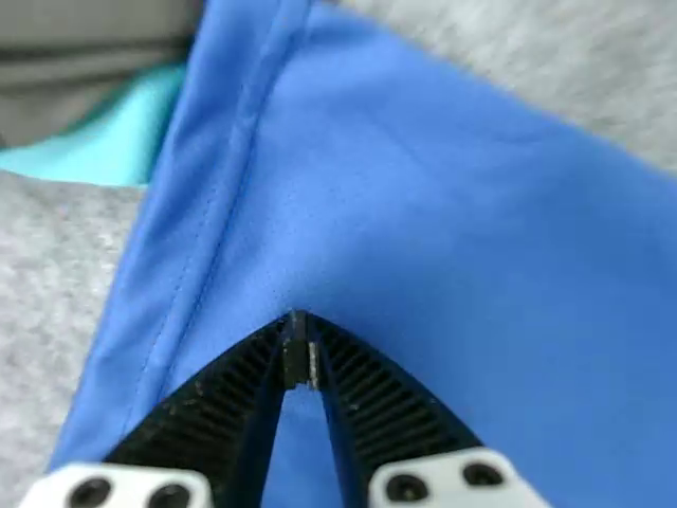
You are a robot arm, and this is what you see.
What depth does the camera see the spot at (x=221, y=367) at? That's 101 millimetres.
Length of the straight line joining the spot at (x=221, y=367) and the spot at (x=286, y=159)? Approximately 47 millimetres.
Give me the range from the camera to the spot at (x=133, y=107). The camera is 91 millimetres from the spot at (x=133, y=107).
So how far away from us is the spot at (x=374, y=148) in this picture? Close to 107 millimetres.
